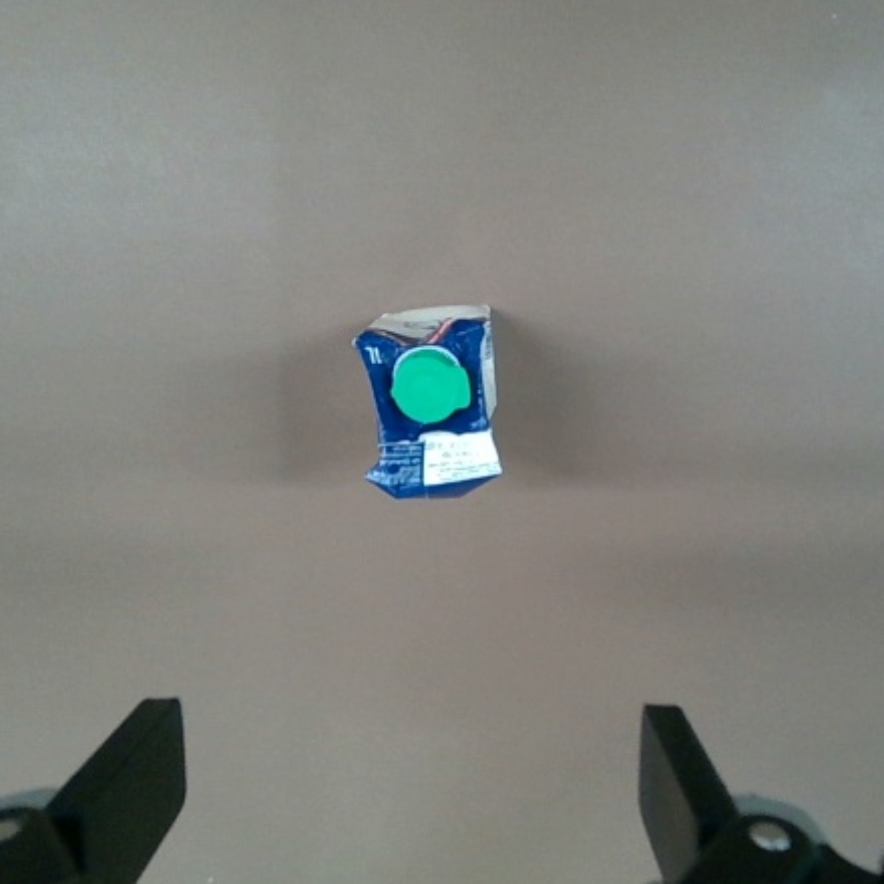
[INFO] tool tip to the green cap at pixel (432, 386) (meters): 0.194
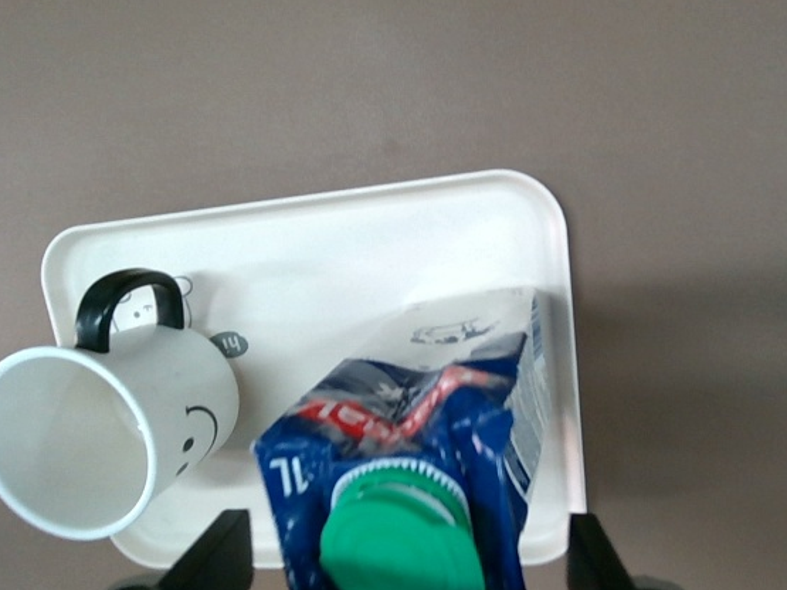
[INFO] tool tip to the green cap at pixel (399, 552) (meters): 0.056
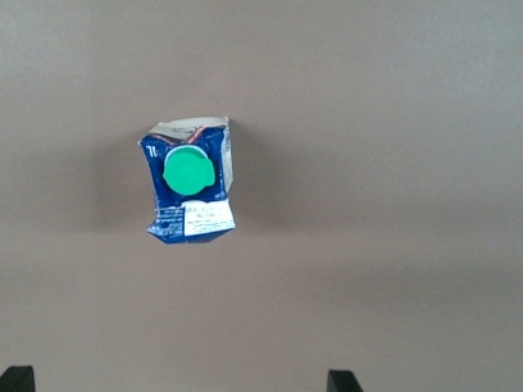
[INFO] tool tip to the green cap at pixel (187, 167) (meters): 0.187
